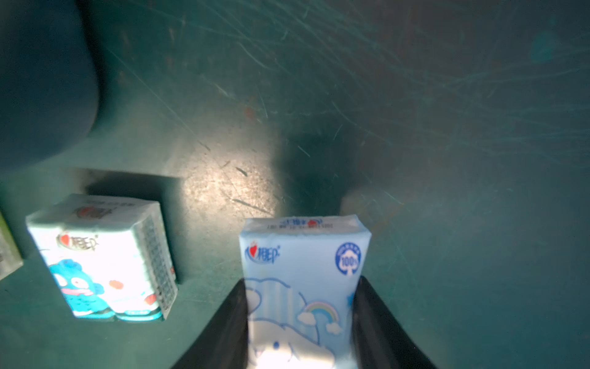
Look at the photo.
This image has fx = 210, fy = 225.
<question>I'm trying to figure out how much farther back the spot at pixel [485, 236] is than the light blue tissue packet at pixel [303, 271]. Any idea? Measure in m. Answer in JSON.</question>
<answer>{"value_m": 0.061}</answer>
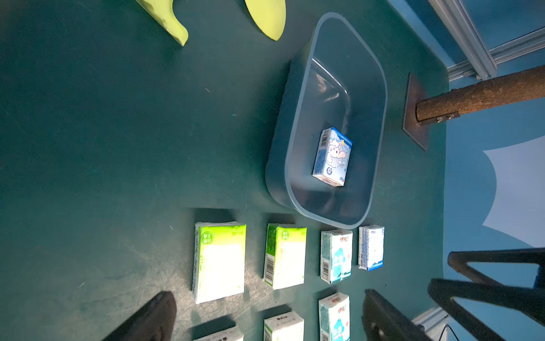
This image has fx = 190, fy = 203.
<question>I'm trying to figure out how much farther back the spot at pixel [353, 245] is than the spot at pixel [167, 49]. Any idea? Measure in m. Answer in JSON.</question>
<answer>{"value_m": 0.168}</answer>
